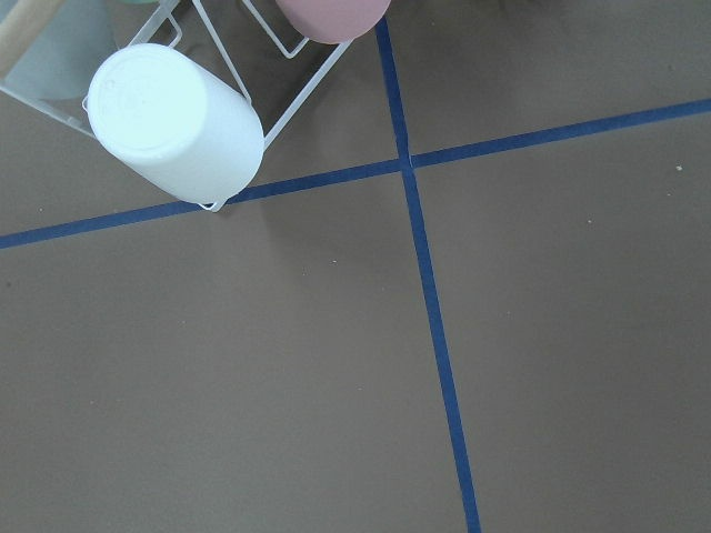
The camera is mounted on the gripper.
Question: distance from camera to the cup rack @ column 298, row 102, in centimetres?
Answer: 38.7 centimetres

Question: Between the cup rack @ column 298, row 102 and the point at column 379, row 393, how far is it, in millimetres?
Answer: 227 millimetres

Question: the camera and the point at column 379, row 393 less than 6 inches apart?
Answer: No

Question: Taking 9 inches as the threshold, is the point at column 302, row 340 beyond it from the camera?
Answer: Yes

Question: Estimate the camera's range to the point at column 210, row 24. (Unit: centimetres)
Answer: 38.9 centimetres

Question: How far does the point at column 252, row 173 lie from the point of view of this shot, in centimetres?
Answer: 30.6 centimetres

